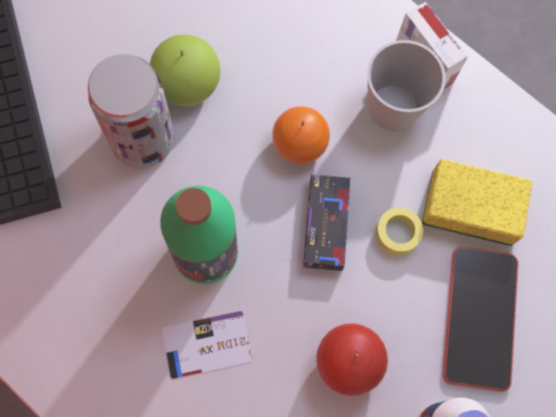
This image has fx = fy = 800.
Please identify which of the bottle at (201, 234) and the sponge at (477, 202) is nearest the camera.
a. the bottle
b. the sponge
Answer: a
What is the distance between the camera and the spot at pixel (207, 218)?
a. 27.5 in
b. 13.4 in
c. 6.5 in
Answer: a
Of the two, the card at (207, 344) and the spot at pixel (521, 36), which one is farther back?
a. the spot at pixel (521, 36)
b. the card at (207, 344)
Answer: a
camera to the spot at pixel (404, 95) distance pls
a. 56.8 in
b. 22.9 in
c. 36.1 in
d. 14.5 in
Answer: c
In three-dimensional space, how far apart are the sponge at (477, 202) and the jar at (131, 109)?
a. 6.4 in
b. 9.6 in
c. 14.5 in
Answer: c
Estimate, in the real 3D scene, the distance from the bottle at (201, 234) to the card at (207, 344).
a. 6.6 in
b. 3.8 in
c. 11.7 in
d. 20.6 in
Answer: a
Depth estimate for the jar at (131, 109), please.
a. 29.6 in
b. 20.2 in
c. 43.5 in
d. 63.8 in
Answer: a
